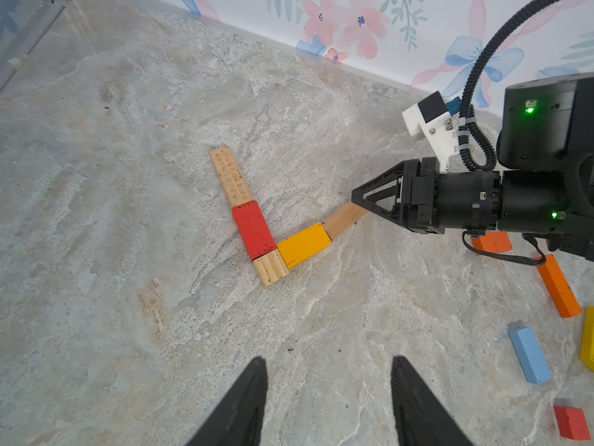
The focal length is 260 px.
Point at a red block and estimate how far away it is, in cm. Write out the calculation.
Pixel: (248, 215)
Edges: (242, 204), (264, 254)
Size in the image = √((264 - 242)² + (254 - 204)²) = 55 px
Actual size ≈ 6.0 cm
Distance from the camera = focal length × actual size / size in the image = 260 × 6.0 / 55 = 28.4 cm
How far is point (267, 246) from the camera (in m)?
0.283
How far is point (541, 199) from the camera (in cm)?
21.7
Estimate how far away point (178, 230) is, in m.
0.275
